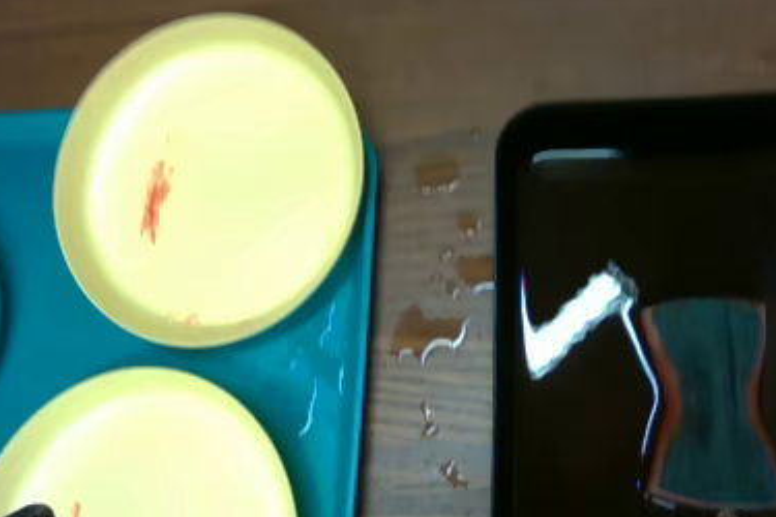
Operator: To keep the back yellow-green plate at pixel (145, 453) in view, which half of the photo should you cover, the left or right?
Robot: right
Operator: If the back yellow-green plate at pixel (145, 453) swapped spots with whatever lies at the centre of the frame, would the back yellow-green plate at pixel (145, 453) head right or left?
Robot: right
